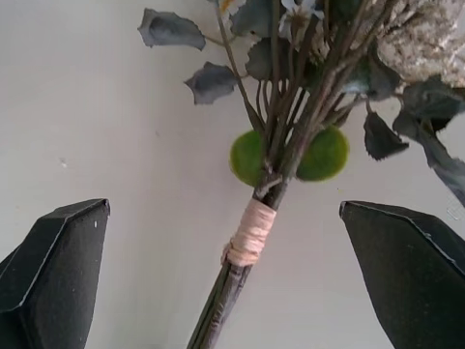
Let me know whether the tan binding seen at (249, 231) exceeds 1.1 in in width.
No
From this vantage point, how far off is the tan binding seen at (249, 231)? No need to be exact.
6 in
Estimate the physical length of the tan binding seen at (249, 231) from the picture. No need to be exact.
1 in
